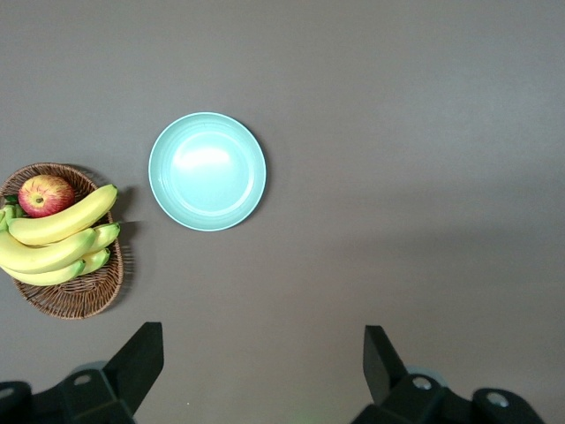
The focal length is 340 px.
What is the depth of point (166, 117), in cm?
58.3
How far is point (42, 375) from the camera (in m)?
0.661
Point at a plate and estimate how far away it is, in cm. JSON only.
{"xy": [207, 159], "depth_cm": 58.7}
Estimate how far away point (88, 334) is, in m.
0.647
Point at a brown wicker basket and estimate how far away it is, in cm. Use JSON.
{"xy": [77, 299], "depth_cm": 62.1}
